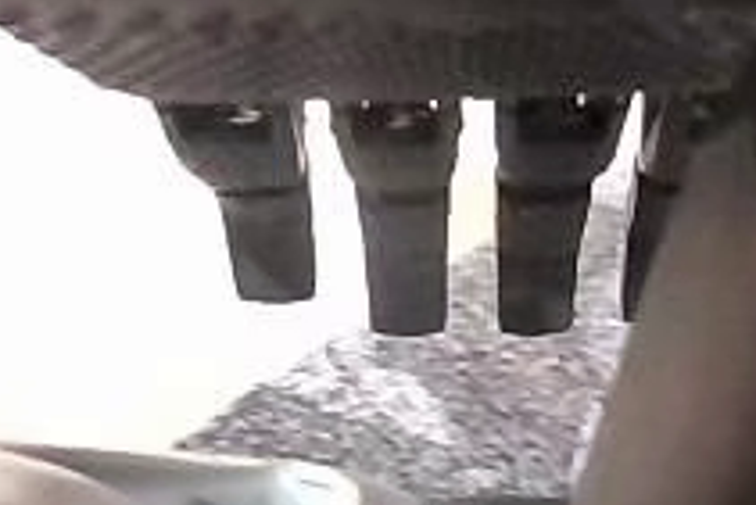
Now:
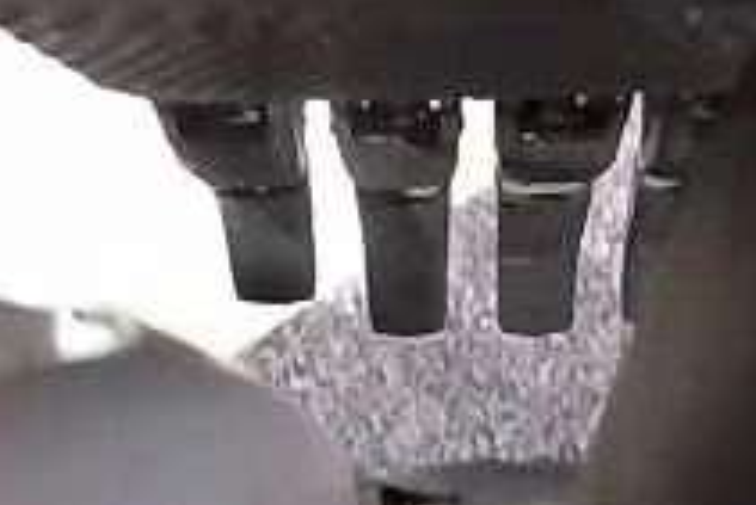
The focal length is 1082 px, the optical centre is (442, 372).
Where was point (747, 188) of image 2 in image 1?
on the gripper
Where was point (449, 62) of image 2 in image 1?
on the gripper
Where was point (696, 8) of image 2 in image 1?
on the gripper
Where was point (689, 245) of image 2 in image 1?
on the gripper
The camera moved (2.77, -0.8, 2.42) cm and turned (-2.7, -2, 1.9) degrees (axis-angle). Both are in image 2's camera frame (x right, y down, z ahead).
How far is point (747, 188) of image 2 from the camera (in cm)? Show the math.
Same point in image 1: it moves with the camera, so can't triangulate
Estimated depth: about 6.2 cm
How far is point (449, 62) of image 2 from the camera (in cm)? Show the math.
Same point in image 1: it moves with the camera, so can't triangulate
Estimated depth: about 7.5 cm
